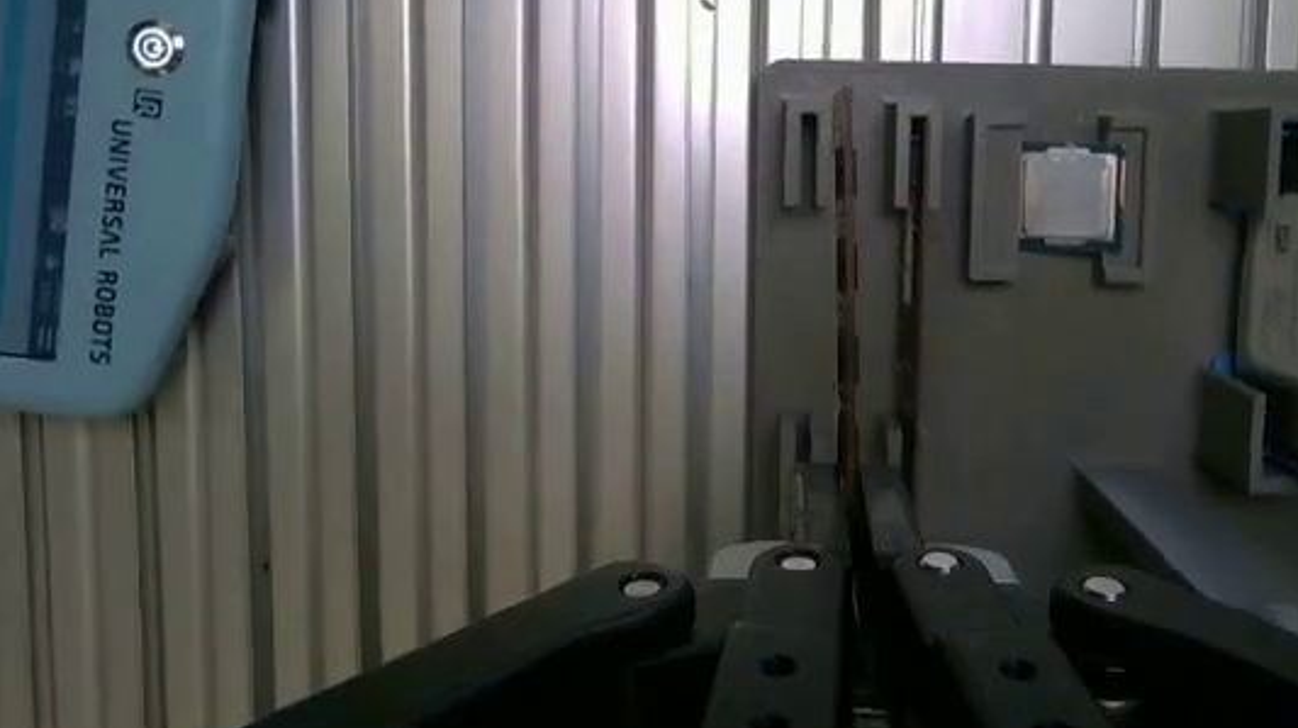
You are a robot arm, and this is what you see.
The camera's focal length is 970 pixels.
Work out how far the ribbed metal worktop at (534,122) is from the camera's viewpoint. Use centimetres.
33.8 cm or so.
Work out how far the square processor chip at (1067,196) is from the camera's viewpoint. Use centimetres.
33.0 cm or so.
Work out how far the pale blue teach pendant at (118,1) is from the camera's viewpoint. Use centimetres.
29.8 cm or so.
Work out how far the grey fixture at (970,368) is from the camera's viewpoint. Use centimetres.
34.2 cm or so.
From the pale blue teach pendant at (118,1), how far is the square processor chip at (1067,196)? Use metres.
About 0.314 m apart.
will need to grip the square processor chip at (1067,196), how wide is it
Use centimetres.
3.2 cm or so.
